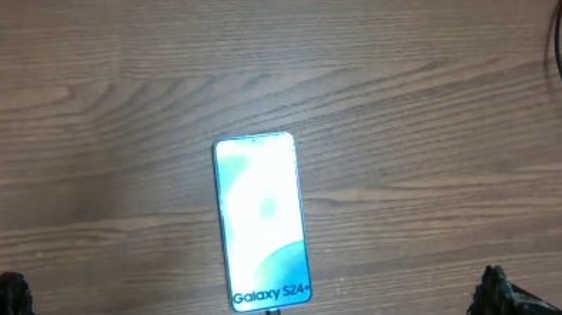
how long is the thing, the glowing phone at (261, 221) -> 15.6 cm
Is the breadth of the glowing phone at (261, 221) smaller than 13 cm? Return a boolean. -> True
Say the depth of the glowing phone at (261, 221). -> 42.5 cm
